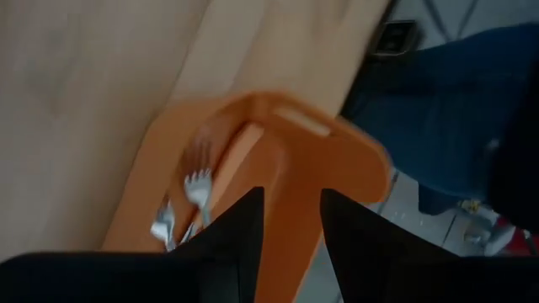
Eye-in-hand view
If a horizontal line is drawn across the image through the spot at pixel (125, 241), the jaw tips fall above it.
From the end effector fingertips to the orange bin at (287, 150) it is 19.5 cm.
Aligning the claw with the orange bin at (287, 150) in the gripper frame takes 0.7 cm right and 4.4 cm down.
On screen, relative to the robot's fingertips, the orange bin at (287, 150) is higher.
